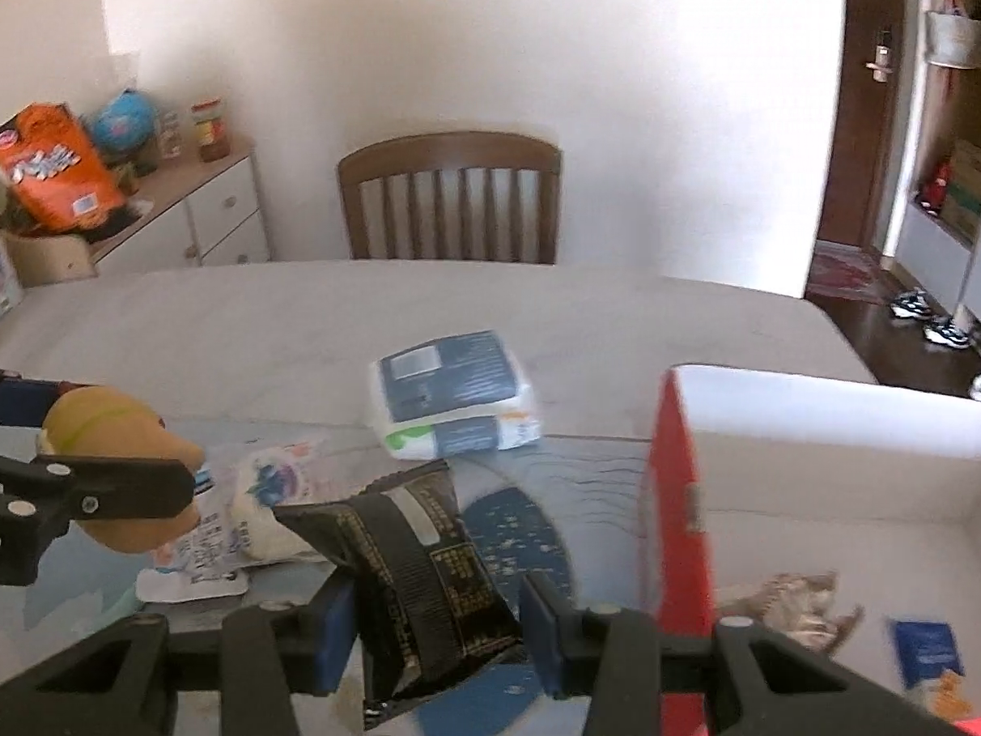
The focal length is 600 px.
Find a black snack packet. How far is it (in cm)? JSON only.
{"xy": [436, 620], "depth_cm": 13.3}
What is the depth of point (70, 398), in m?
0.18
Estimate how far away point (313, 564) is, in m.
0.37
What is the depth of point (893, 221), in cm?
222.7
